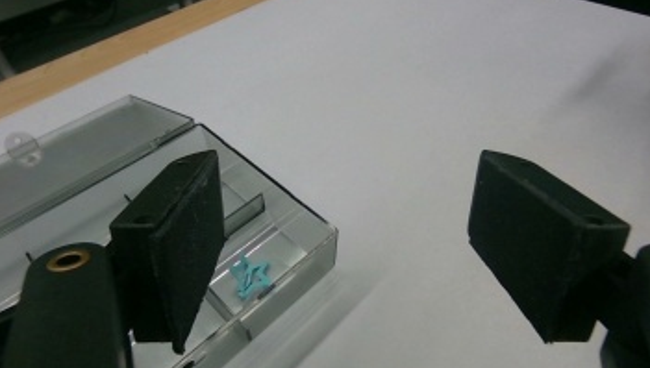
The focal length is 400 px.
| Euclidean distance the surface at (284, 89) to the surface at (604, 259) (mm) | 317 |
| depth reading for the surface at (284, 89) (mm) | 362 |
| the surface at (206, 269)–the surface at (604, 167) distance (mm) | 304 |
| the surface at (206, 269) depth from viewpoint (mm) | 92 |
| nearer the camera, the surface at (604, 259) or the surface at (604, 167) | surface at (604, 259) |
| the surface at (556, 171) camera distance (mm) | 289 |
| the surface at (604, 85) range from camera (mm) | 362 |
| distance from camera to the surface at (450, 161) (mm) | 296 |
